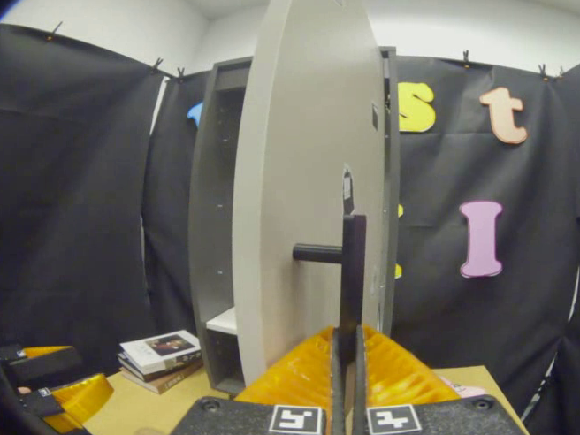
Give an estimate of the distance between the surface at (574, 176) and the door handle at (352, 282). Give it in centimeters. 120.2 cm.
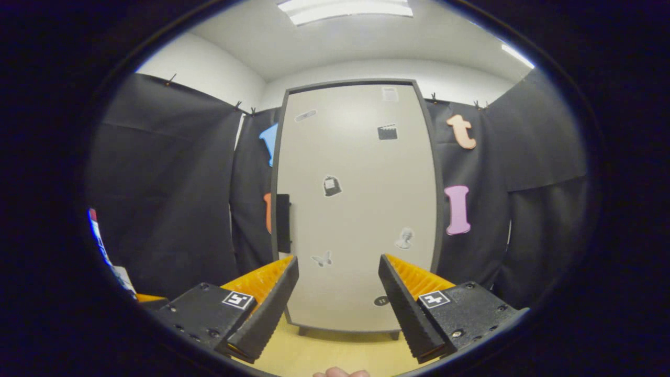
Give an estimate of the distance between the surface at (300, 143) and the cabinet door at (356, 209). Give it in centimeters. 22.3 cm.
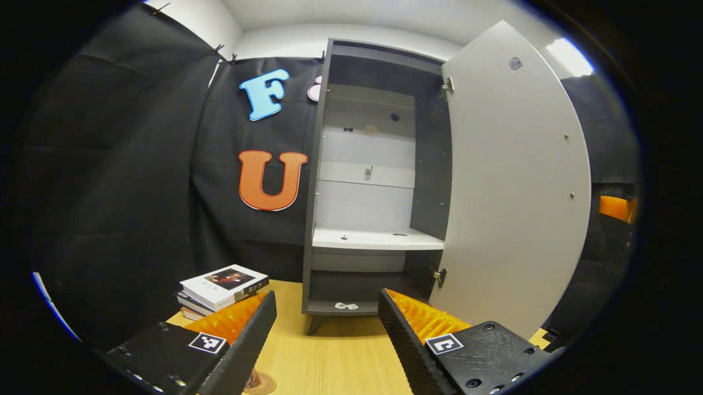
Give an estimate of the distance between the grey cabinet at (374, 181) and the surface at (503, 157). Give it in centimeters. 45.9 cm.
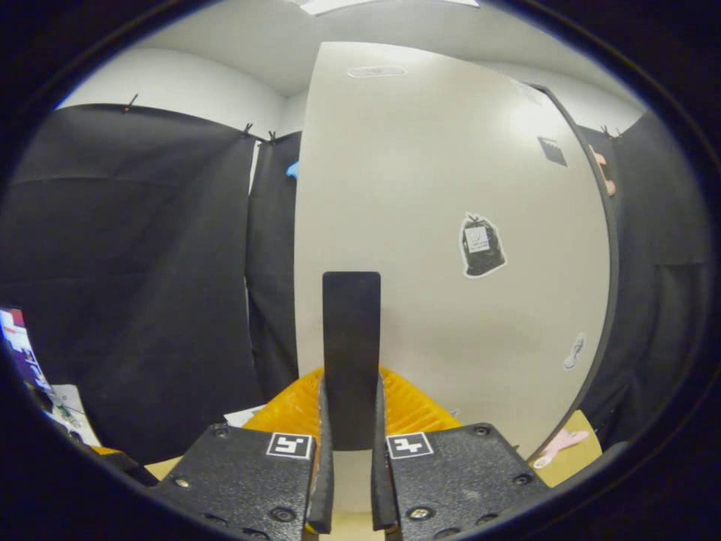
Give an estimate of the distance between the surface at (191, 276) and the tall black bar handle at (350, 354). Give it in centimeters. 89.2 cm.
